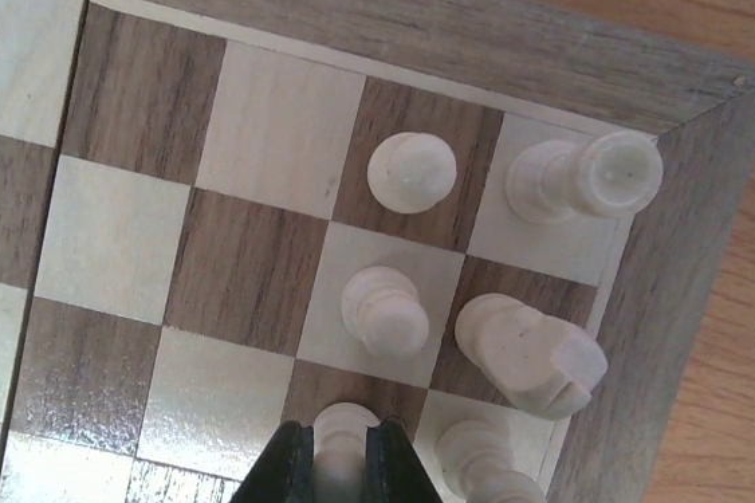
From the image, the width of the cream-white rook located at x=608, y=177 is estimated at 11 mm.
The distance between the lens and the chequered wooden board is 110 mm.
The direct distance between the chequered wooden board located at x=208, y=208 and the cream-white rook located at x=608, y=177 works out to 75 mm.
The camera sees the cream-white rook located at x=608, y=177 at a depth of 80 mm.
